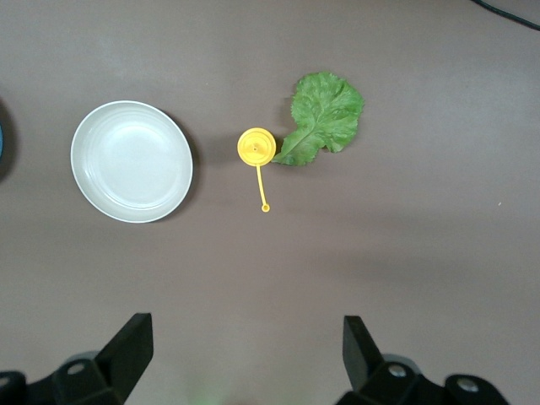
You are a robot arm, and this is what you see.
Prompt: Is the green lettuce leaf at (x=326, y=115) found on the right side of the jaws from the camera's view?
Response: Yes.

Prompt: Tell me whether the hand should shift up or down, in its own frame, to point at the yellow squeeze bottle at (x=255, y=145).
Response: In the gripper frame, pointing straight at the yellow squeeze bottle at (x=255, y=145) requires the gripper to move up.

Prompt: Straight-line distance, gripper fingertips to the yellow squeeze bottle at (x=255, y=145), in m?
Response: The yellow squeeze bottle at (x=255, y=145) lies roughly 0.26m from the fingertips.

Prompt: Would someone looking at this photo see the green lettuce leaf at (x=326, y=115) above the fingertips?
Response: Yes.

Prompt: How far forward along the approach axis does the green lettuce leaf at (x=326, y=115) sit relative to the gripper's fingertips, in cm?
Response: The fingertips would draw level with the green lettuce leaf at (x=326, y=115) after a forward move of 37cm.

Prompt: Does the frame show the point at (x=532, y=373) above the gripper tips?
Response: No.

